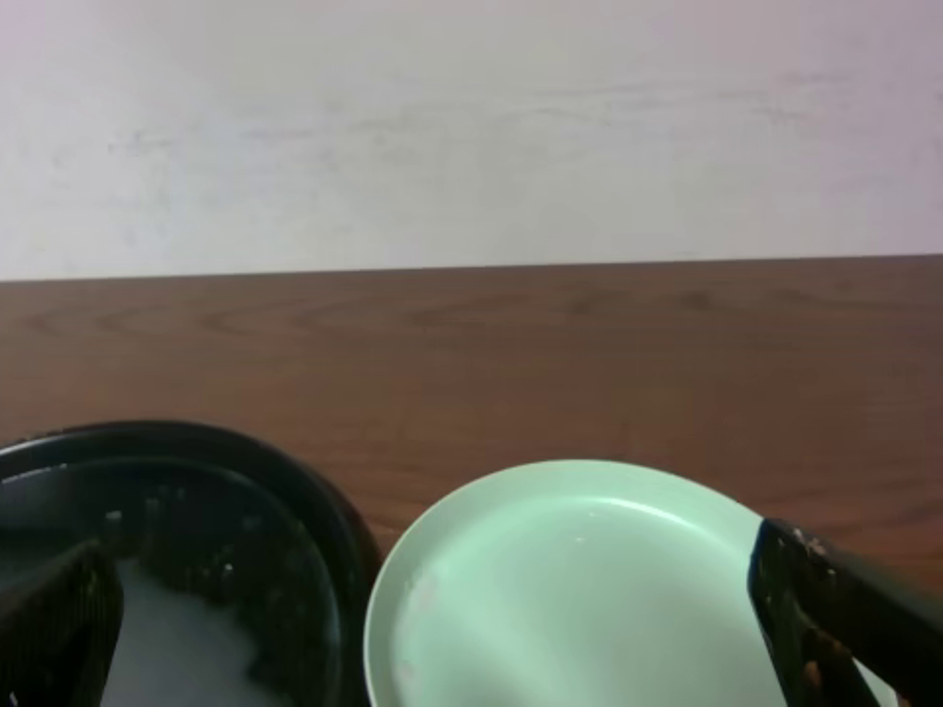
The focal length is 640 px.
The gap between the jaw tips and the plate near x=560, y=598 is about eight inches.
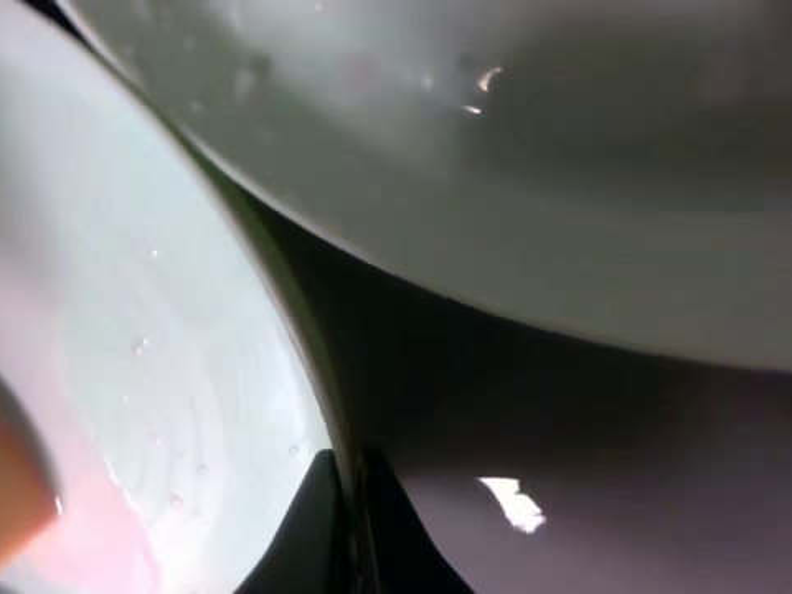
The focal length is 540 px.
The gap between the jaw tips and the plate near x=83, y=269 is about three inches.
